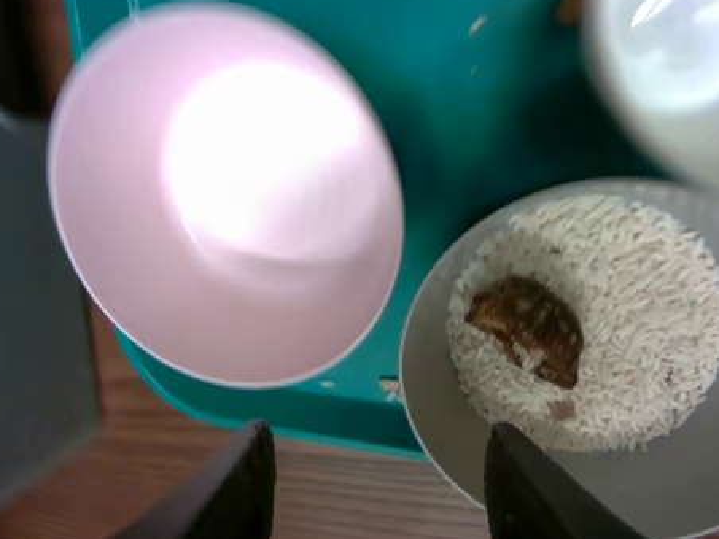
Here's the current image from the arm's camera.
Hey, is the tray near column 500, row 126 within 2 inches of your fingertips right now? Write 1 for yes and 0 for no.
0
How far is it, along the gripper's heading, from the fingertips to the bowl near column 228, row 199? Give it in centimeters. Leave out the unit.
13
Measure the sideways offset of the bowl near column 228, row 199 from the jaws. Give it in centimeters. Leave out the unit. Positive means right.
-6
